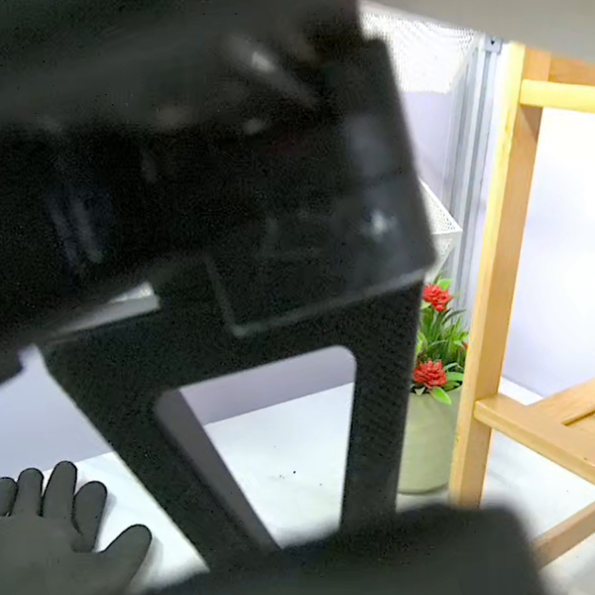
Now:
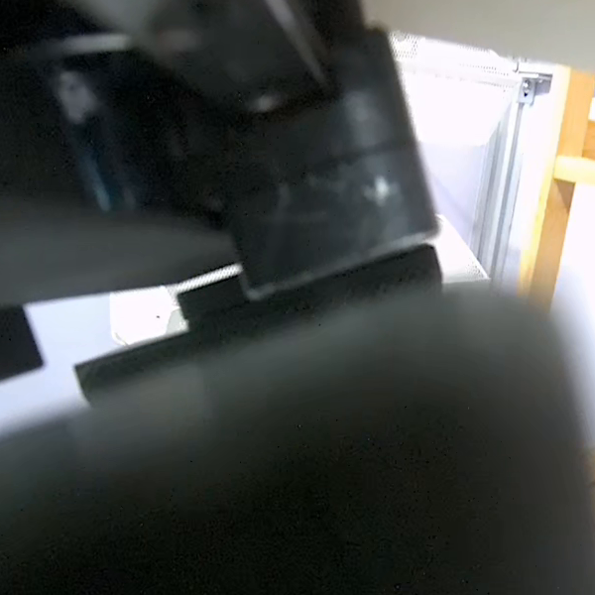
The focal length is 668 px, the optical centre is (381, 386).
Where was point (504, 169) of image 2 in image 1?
[474, 117]
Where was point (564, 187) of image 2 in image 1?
[531, 113]
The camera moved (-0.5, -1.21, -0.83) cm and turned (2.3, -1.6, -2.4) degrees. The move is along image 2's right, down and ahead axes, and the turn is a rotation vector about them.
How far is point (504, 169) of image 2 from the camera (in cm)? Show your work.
In image 1: (474, 117)
Lens distortion: small, but non-square pixels can throw off triangulation
Estimated depth: about 81.0 cm
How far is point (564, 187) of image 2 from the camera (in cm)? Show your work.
In image 1: (531, 113)
Lens distortion: small, but non-square pixels can throw off triangulation
Estimated depth: about 29.6 cm
